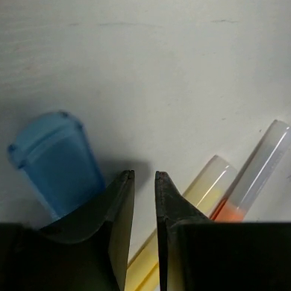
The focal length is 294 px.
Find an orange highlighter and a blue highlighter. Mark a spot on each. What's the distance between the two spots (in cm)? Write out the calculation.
Orange highlighter: at (260, 160), depth ≈ 22.1 cm
Blue highlighter: at (55, 160), depth ≈ 11.1 cm
Difference across the image ≈ 11.8 cm
Depth difference = 22.1 − 11.1 = 11.0 cm
Distance = √(difference across the image² + depth difference²) = √(11.8² + 11.0²) = 16.1 cm
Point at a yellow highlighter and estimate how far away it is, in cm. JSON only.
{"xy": [208, 180], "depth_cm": 18.8}
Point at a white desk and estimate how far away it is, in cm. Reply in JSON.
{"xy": [145, 37], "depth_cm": 11.6}
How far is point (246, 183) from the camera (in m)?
0.224
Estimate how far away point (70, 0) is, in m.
0.092
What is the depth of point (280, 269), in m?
0.031
